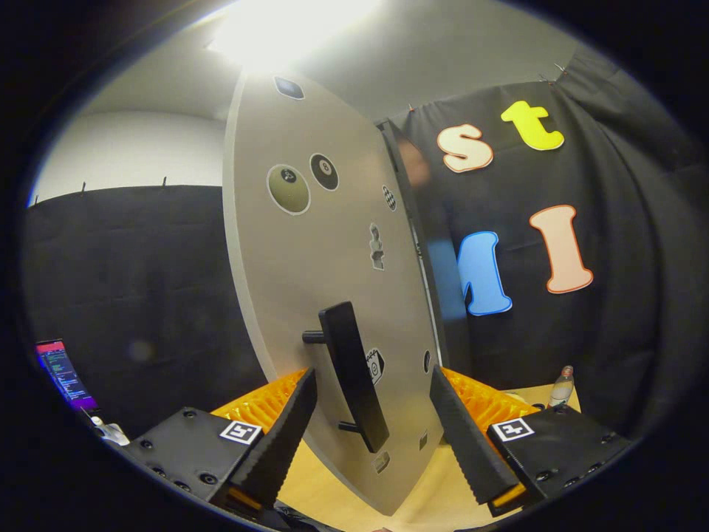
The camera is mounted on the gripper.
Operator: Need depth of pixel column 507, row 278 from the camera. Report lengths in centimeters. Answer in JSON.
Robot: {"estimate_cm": 65.5}
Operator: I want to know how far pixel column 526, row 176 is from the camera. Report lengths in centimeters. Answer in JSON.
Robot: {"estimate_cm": 59.2}
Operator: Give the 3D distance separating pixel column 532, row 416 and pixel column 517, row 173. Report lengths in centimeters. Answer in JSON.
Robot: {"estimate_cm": 83.8}
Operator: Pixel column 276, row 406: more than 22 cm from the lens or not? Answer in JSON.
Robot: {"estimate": false}
